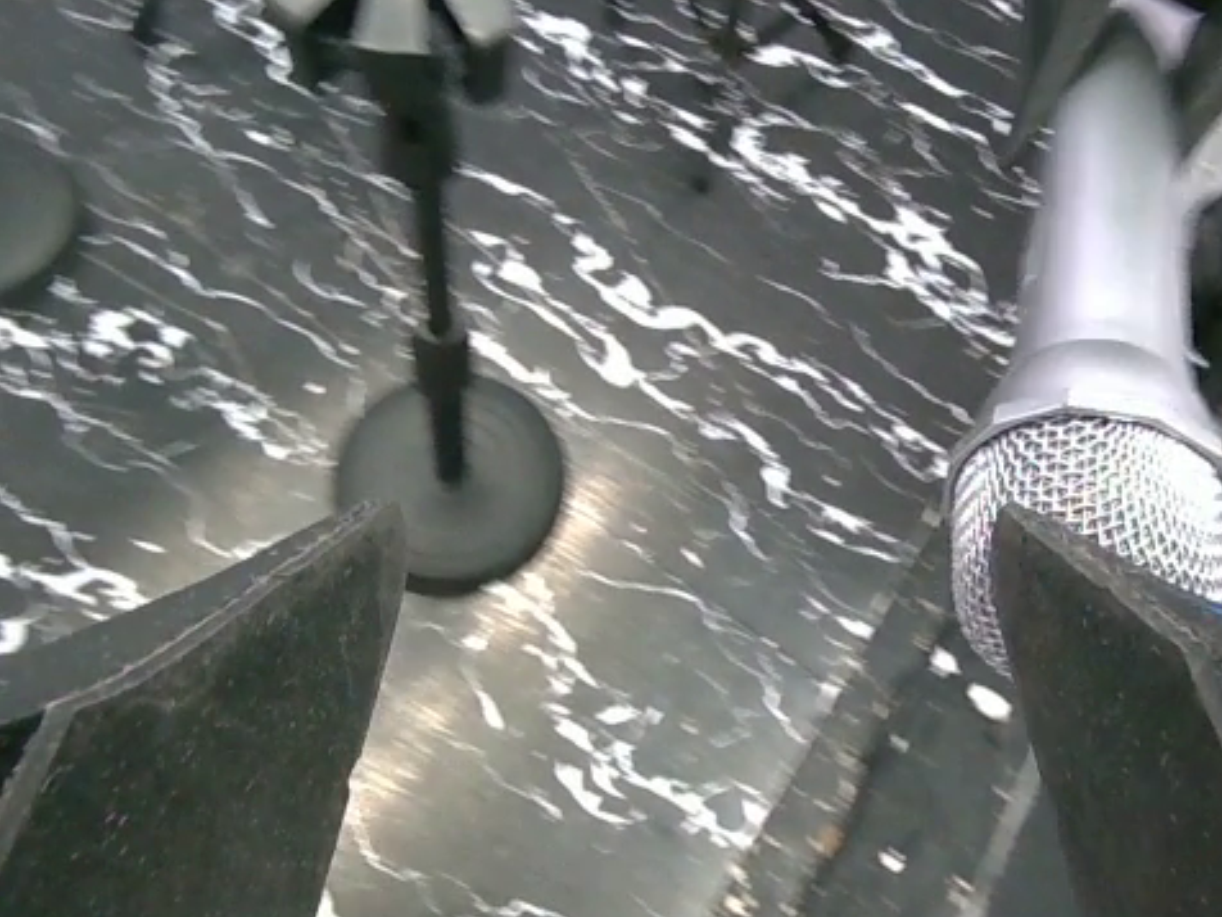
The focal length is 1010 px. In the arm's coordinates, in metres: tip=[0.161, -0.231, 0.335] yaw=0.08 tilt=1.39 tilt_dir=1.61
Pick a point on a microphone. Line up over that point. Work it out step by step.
Microphone: at (1097, 437)
Going straight down, the gripper lands at: (550, 818)
Offset right in the image ≈ 0.062 m
Offset up in the image ≈ 0.016 m
Image right, in the arm's axes = (cos(yaw), sin(yaw)) = (cos(0.08), sin(0.08)) = (0.997, 0.080)
Image up, in the arm's axes = (-sin(yaw), cos(yaw)) = (-0.080, 0.997)
Move = offset right * image right + offset up * image up = 0.062 * (0.997, 0.080) + 0.016 * (-0.080, 0.997) = (0.061, 0.021) m
Target = tip + move = (0.161, -0.231) + (0.061, 0.021) = (0.222, -0.210) m
Distance to move = sqrt(0.061^2 + 0.021^2) = 0.065 m
Lined up to begin with (within 0.02 m)? 0.065 >= 0.02, so no
